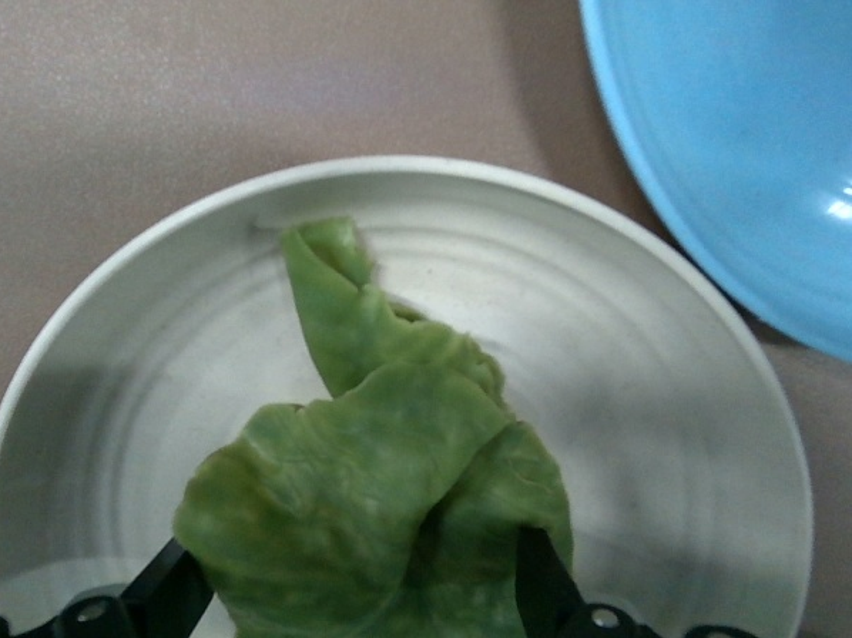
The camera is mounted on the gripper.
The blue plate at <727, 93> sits 151 mm from the gripper's fingertips.
